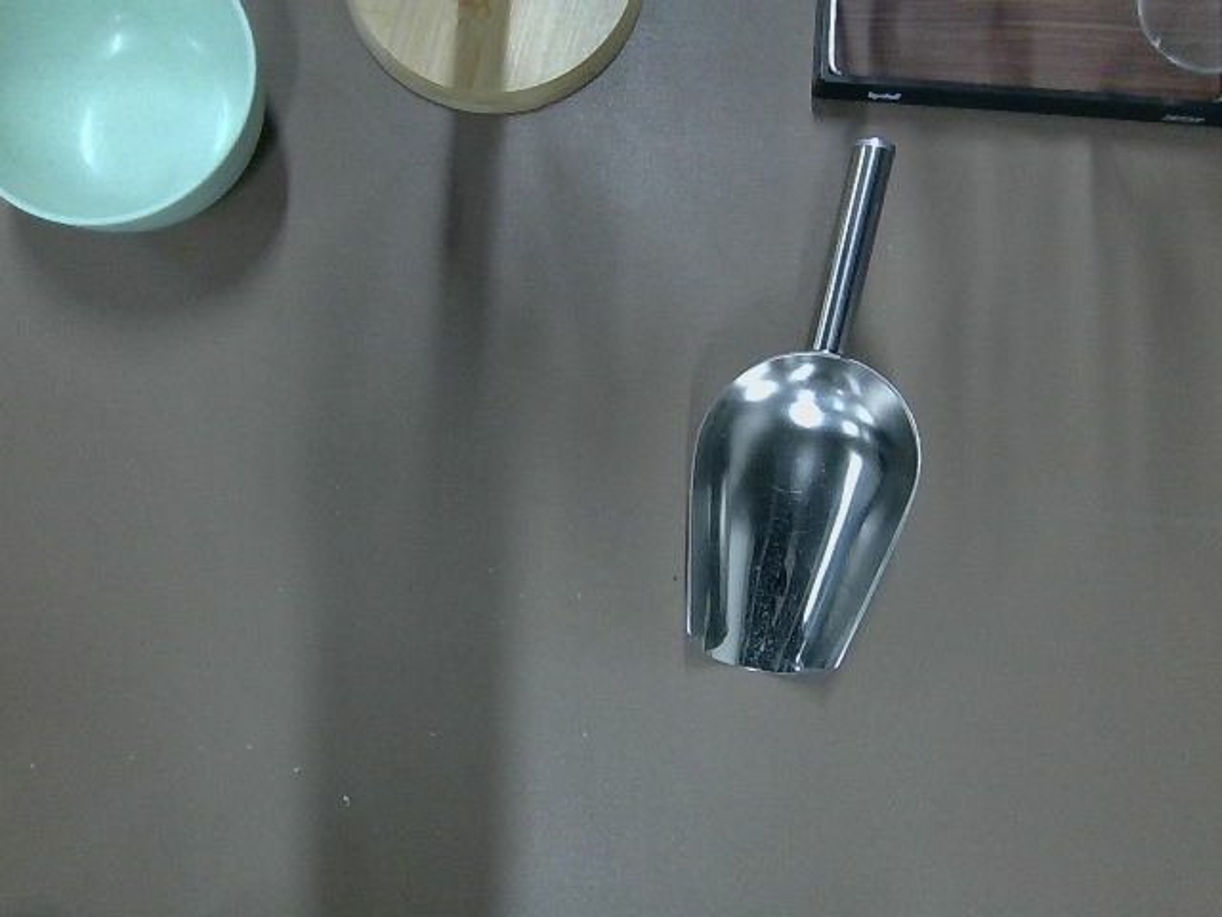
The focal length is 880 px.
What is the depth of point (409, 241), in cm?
42.9
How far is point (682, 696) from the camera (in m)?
0.41
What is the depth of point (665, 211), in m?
0.43
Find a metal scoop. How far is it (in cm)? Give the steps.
Position in the image: (808, 447)
Edge pixels: (737, 378), (917, 438)
Size in pixels = sqrt((917 - 737)^2 + (438 - 378)^2) = 190 px
Actual size: about 8.2 cm
Depth = focal length * actual size / size in pixels = 880 * 8.2 / 190 = 38.0 cm
